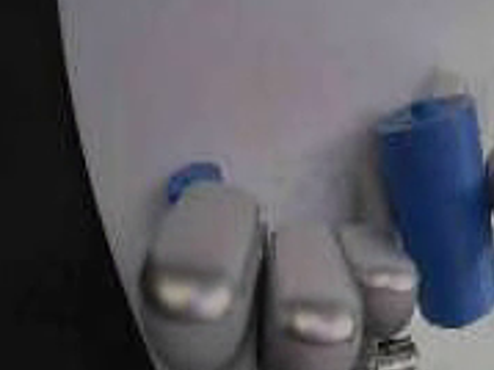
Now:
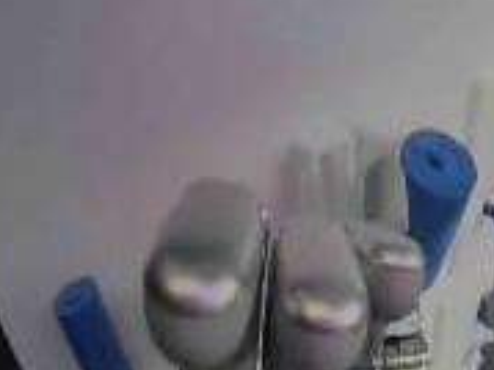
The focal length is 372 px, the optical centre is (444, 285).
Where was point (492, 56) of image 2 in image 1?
out of view
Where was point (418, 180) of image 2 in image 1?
moved
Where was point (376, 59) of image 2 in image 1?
out of view
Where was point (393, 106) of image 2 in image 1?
out of view
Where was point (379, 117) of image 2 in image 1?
out of view
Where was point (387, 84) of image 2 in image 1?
out of view
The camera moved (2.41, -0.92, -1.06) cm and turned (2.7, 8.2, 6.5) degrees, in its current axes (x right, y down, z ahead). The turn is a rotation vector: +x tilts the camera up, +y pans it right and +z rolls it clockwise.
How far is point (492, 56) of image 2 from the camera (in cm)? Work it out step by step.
Match in image 1: out of view, so can't triangulate
Depth by eye ≈ 20.3 cm
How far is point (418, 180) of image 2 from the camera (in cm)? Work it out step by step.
Match in image 1: it moved, so can't triangulate
Depth by eye ≈ 14.7 cm
